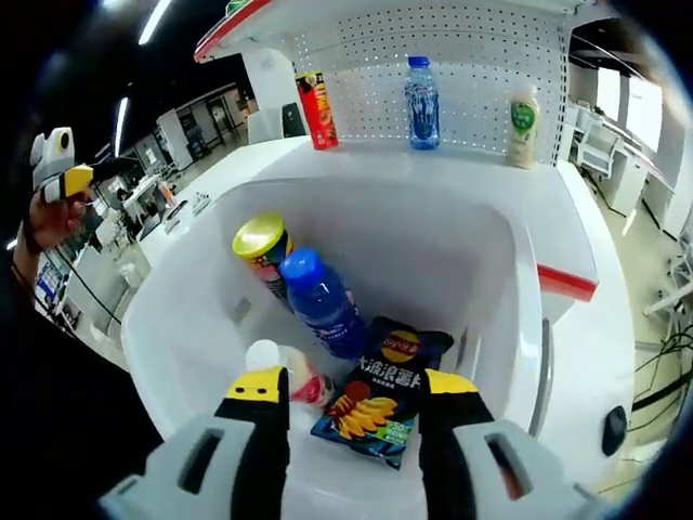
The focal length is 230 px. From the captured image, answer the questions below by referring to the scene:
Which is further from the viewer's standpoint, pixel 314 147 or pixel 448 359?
pixel 314 147

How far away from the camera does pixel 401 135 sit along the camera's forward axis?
51.1cm

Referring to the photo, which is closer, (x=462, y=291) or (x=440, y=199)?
(x=440, y=199)

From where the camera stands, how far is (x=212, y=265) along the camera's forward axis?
0.314m

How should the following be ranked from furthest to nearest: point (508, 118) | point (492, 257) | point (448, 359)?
point (508, 118), point (448, 359), point (492, 257)

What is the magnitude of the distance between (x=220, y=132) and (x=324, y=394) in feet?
25.391

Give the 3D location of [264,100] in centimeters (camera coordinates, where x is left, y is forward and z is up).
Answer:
(133.5, 251.8, 233.1)

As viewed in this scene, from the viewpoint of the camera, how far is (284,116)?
2354mm

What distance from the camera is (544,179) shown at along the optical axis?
1.005 feet

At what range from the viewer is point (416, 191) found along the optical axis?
0.221m

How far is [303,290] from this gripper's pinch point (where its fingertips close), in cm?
10.5

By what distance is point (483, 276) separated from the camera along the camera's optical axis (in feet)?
0.685

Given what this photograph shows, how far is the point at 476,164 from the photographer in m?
0.363

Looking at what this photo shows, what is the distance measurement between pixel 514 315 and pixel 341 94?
0.631m

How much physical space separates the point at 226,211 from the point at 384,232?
25.2cm

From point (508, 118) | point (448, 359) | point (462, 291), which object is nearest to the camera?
point (462, 291)

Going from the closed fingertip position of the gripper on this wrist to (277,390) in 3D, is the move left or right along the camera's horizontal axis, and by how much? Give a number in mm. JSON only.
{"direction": "left", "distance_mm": 43}

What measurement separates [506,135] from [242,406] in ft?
1.940

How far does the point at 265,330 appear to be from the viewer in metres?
0.397

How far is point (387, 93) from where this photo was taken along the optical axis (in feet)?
1.468

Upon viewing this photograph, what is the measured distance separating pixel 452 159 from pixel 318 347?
1.390ft

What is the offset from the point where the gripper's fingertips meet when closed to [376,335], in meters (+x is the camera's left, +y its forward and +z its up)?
(-0.017, 0.182, -0.050)

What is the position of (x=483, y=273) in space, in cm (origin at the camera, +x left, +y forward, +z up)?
(-13.0, 20.8, -1.3)

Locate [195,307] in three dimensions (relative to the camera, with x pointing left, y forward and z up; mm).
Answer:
(252, 287, -73)

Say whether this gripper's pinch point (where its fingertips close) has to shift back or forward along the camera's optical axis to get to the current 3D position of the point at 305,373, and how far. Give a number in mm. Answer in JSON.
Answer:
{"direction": "forward", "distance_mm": 80}

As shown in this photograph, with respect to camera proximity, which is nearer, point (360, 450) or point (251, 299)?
point (360, 450)

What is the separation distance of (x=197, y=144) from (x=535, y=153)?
7.831m
